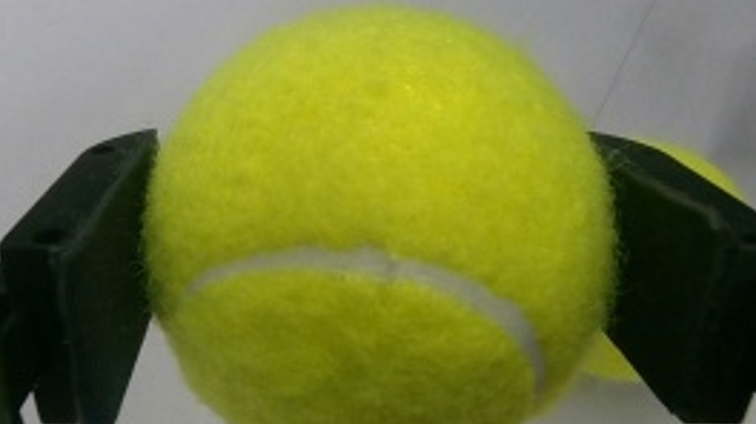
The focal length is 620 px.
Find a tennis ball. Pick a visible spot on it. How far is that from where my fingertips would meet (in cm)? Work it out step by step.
Where the fingertips would meet: at (353, 202), depth ≈ 10.8 cm
Tennis ball: at (379, 213), depth ≈ 7.1 cm
Ahead = object depth - fingertip depth = 7.1 - 10.8 = -3.7 cm
Right of the fingertips ≈ 0.1 cm
Down from the fingertips ≈ 0.3 cm
Straight-line distance = sqrt(ahead^2 + right^2 + down^2) = sqrt((-3.7)^2 + 0.1^2 + 0.3^2) = 3.7 cm
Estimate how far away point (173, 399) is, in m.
0.173
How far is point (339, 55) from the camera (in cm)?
7.9
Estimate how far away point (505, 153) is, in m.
0.076
